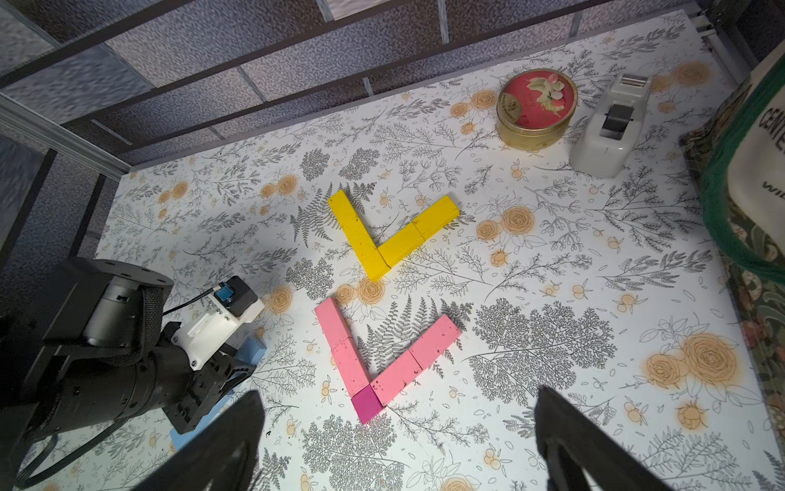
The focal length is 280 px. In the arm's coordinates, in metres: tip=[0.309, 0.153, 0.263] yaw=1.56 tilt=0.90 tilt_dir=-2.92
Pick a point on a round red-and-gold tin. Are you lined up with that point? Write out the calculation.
Round red-and-gold tin: at (536, 106)
Where the gripper would land if lowered vertically: (458, 382)
Gap right in the picture ≈ 0.132 m
Gap up in the picture ≈ 0.320 m
Picture right, in the arm's axes = (cos(yaw), sin(yaw)) = (cos(1.56), sin(1.56)) = (0.011, 1.000)
Picture up, in the arm's axes = (-sin(yaw), cos(yaw)) = (-1.000, 0.011)
Move = gap right × picture right + gap up × picture up = 0.132 × (0.011, 1.000) + 0.320 × (-1.000, 0.011) = (-0.319, 0.136) m
Goal = tip + move = (0.309, 0.153) + (-0.319, 0.136) = (-0.010, 0.289) m
Length of the move = √((-0.319)² + 0.136²) = 0.347 m
Lined up (within 0.02 m)? 0.347 ≥ 0.02, so no
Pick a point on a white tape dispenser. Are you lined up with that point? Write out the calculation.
White tape dispenser: at (607, 128)
Where the gripper would land if lowered vertically: (458, 382)
Gap right in the picture ≈ 0.200 m
Gap up in the picture ≈ 0.265 m
Picture right, in the arm's axes = (cos(yaw), sin(yaw)) = (cos(1.56), sin(1.56)) = (0.011, 1.000)
Picture up, in the arm's axes = (-sin(yaw), cos(yaw)) = (-1.000, 0.011)
Move = gap right × picture right + gap up × picture up = 0.200 × (0.011, 1.000) + 0.265 × (-1.000, 0.011) = (-0.263, 0.203) m
Goal = tip + move = (0.309, 0.153) + (-0.263, 0.203) = (0.046, 0.356) m
Length of the move = √((-0.263)² + 0.203²) = 0.332 m
Lined up (within 0.02 m)? 0.332 ≥ 0.02, so no
